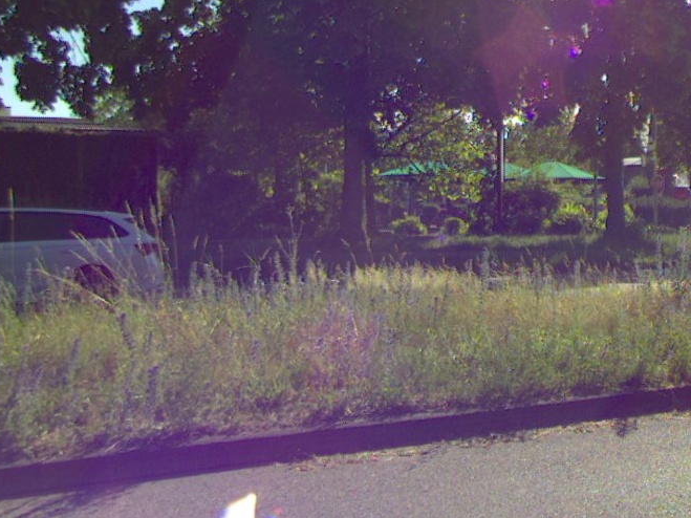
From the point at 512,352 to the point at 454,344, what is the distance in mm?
534

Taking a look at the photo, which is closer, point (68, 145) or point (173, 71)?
point (173, 71)

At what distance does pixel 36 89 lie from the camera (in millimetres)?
23188

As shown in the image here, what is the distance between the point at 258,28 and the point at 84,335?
21531mm

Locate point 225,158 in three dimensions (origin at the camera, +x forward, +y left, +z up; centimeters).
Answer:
(3845, 426, 355)

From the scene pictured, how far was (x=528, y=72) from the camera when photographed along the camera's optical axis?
3128 cm

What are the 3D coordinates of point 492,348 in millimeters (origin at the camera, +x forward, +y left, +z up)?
(6978, -1006, -581)

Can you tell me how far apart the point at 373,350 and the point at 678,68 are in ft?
76.4

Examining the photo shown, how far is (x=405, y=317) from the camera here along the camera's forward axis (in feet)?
25.8

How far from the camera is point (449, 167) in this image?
39.0 m

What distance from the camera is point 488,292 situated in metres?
9.03

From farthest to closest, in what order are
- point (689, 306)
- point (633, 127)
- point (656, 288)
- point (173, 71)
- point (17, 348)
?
point (633, 127)
point (173, 71)
point (656, 288)
point (689, 306)
point (17, 348)

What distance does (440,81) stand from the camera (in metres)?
26.1

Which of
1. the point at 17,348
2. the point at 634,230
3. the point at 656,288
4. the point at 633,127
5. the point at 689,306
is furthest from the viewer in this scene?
the point at 633,127

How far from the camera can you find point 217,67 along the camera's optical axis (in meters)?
28.6

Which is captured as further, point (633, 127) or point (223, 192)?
point (633, 127)

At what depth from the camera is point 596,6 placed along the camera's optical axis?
29.0 metres

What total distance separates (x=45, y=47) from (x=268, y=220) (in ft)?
35.9

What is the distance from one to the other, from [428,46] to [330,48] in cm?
264

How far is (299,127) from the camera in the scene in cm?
3309

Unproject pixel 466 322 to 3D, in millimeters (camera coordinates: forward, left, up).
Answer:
(7944, -939, -470)

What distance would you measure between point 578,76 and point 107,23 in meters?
12.2

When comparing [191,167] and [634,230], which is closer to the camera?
[634,230]
